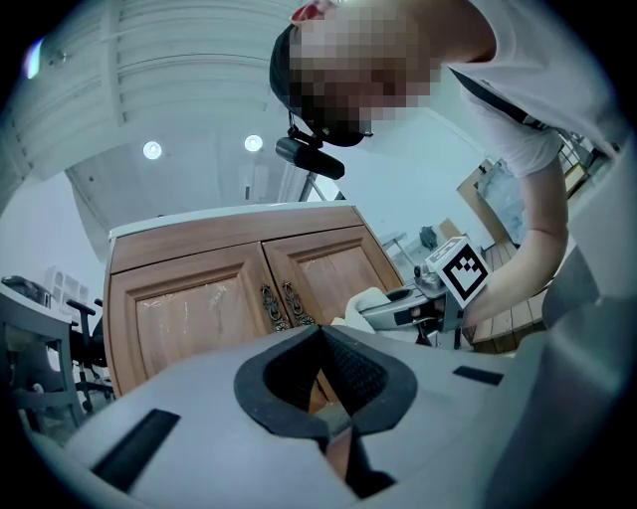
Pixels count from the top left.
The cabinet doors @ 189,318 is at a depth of 16.9 centimeters.
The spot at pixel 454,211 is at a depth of 175.1 centimeters.
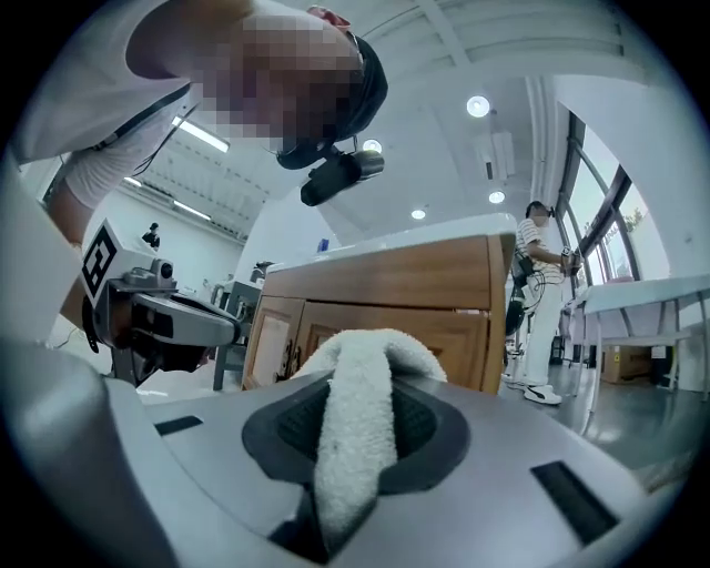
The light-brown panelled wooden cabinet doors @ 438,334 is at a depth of 14.1 centimeters.
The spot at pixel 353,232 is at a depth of 909.9 centimeters.
